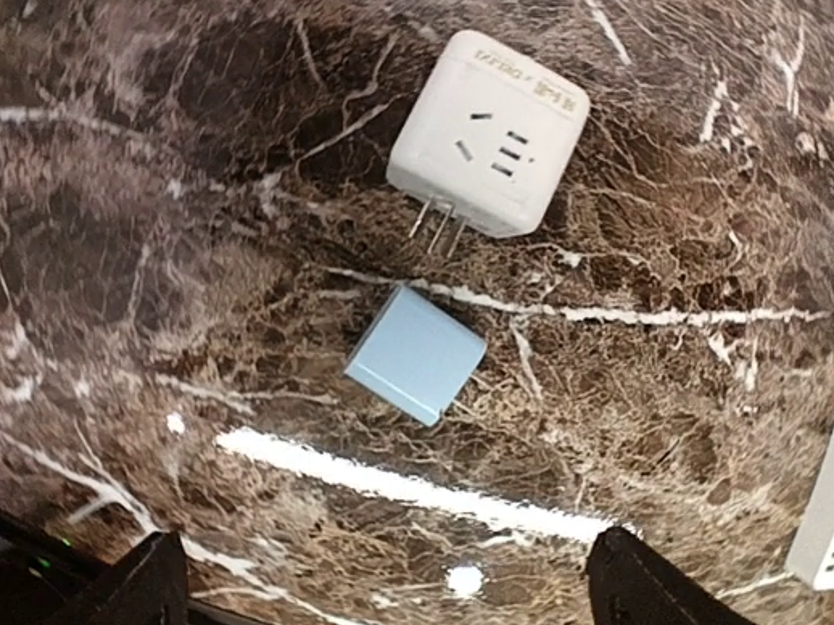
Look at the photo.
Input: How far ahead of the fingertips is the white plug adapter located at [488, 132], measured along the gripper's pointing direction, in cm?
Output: The white plug adapter located at [488, 132]: 12.0 cm.
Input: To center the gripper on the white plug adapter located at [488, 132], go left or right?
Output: The answer is right.
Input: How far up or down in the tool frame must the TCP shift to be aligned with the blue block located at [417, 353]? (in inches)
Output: Shift 1.1 in down.
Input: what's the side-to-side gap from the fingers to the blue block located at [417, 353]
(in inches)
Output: 0.4 in right.
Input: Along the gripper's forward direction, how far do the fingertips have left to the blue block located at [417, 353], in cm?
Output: I'd say 11.6 cm.
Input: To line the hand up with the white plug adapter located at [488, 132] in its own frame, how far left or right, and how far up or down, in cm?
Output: You'd move 3.3 cm right and 5.7 cm up.
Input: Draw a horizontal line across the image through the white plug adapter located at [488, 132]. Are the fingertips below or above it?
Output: In the image, the fingertips are below the white plug adapter located at [488, 132].
